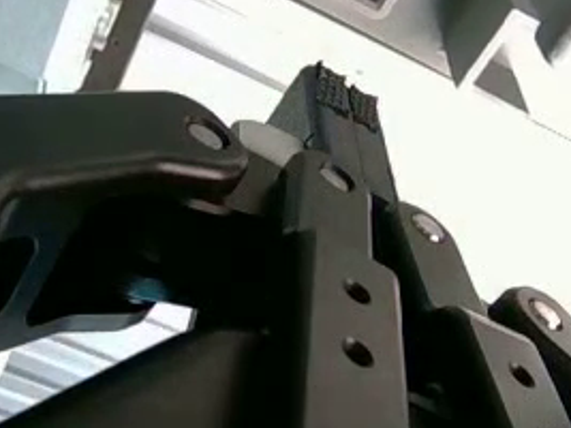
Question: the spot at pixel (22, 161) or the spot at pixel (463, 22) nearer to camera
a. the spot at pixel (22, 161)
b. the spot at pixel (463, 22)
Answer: a

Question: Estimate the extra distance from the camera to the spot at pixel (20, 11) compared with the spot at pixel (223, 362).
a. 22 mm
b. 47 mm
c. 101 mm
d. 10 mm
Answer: c

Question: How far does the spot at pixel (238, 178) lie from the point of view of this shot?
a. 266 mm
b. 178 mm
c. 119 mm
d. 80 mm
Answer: c

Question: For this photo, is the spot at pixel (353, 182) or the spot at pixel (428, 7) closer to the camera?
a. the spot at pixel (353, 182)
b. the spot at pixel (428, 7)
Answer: a

